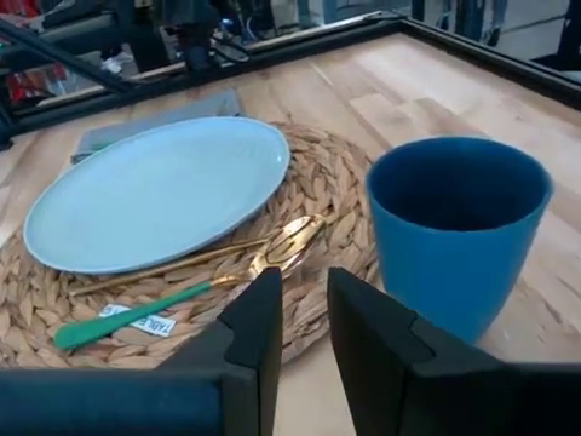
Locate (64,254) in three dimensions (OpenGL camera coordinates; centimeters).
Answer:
(-19.2, -3.1, -32.2)

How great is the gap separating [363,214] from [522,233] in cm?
15.9

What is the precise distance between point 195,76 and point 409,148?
55.1 centimetres

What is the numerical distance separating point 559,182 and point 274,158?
0.24 meters

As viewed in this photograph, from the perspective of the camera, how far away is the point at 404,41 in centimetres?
66.1

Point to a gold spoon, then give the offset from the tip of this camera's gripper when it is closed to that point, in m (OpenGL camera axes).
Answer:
(272, 248), offset (-0.018, -0.005, -0.187)

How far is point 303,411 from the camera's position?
8.57 inches

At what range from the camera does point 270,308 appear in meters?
0.08

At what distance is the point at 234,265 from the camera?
0.964 ft

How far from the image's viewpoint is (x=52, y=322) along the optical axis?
0.27m

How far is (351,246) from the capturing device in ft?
0.96

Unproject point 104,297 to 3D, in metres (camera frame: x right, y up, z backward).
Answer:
(-0.137, -0.058, -0.281)

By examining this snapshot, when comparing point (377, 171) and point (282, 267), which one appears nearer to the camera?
point (377, 171)

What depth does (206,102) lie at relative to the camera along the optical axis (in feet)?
1.89

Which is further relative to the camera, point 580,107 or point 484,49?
point 484,49

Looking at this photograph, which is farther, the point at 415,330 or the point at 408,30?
the point at 408,30

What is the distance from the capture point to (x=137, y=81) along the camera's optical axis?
2.248ft

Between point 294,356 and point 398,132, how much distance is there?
28.7 centimetres
